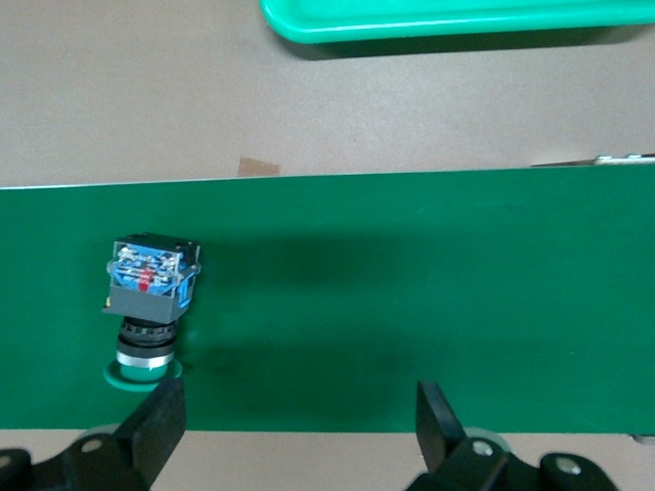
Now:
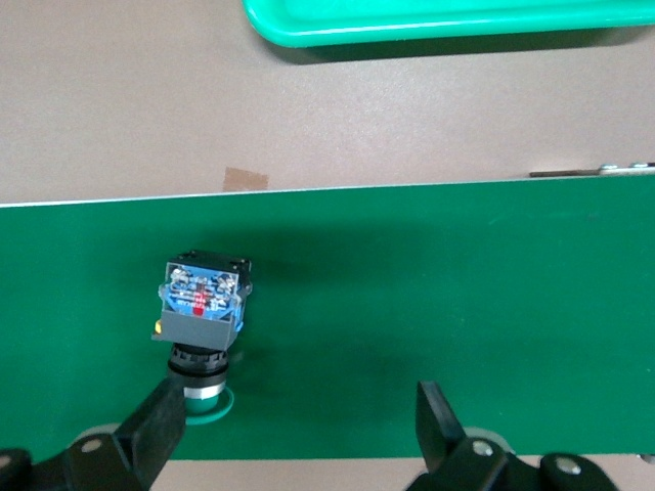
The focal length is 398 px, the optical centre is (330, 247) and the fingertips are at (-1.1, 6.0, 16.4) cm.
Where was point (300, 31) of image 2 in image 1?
[312, 28]
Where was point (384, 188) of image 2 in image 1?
[374, 175]
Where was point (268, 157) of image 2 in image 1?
[280, 147]
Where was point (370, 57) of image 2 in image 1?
[379, 54]
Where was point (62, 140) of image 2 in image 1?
[89, 130]
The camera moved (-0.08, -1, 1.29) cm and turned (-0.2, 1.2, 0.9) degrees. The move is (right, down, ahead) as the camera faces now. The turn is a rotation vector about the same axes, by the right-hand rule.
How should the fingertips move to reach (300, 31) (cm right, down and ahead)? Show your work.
Match in image 1: (312, 28)
Lens distortion: small
With the camera's turn undone = (312, 28) rotated by (0.2, -1.2, -0.9) degrees = (300, 26)
Shift in y = 26 − 31 = -5 px, too small to triangulate
Depth by eye ≈ 22.3 cm
Right of the camera ≈ -1.7 cm
Down from the camera ≈ -12.3 cm
From the fingertips = (right, down, depth) − fingertips = (-1.7, -12.3, 22.3) − (-1.1, 6.0, 16.4) = (-0.6, -18.3, 5.9) cm
Would closing now pinch that exact spot? no
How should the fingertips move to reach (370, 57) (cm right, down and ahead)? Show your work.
Match in image 1: (379, 54)
Lens distortion: small
With the camera's turn undone = (379, 54) rotated by (0.2, -1.2, -0.9) degrees = (368, 52)
Shift in y = 52 − 57 = -5 px, too small to triangulate
Depth by eye ≈ 24.7 cm
Right of the camera ≈ 2.6 cm
Down from the camera ≈ -11.9 cm
From the fingertips = (right, down, depth) − fingertips = (2.6, -11.9, 24.7) − (-1.1, 6.0, 16.4) = (3.7, -17.9, 8.3) cm
Would closing now pinch that exact spot? no
